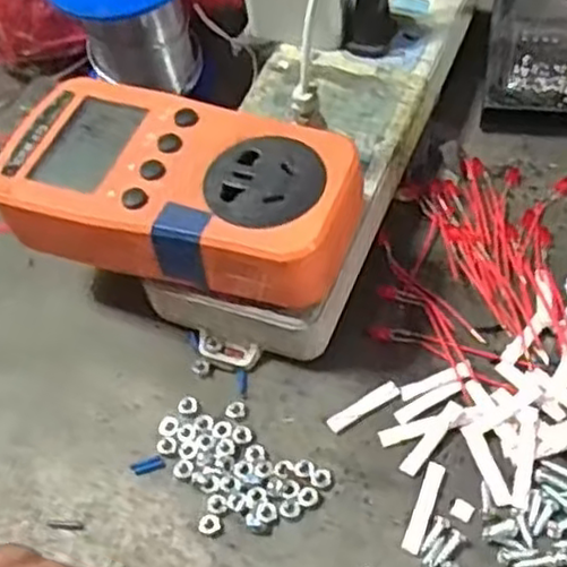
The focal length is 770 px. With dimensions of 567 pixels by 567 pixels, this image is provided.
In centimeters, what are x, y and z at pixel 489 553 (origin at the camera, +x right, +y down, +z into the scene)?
(6.8, 8.9, 24.5)

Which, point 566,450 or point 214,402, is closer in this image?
point 566,450

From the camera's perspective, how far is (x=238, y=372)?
0.301 meters

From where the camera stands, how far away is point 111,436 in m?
0.291

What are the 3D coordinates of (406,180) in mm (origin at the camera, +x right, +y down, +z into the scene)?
(55, -46, 345)

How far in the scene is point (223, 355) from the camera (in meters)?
0.304

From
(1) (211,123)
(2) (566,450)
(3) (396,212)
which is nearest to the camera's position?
(2) (566,450)

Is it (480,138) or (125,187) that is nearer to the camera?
(125,187)

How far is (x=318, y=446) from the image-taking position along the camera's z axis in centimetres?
27.9

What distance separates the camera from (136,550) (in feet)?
0.872

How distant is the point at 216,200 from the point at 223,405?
0.257 ft

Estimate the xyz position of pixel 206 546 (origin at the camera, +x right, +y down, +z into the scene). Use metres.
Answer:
(-0.026, 0.090, 0.262)

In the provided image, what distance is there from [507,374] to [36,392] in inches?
7.08

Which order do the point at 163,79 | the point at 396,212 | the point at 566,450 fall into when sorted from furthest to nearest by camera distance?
the point at 163,79, the point at 396,212, the point at 566,450

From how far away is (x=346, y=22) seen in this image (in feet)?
1.162

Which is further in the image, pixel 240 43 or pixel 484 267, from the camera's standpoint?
pixel 240 43

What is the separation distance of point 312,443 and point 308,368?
0.033m

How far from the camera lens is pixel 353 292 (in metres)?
0.311

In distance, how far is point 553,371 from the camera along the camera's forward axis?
0.281 metres

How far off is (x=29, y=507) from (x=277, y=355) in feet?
0.345

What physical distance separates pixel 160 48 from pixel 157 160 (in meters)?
0.123

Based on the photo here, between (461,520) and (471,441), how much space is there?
0.094 ft

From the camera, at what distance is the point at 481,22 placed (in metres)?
0.390
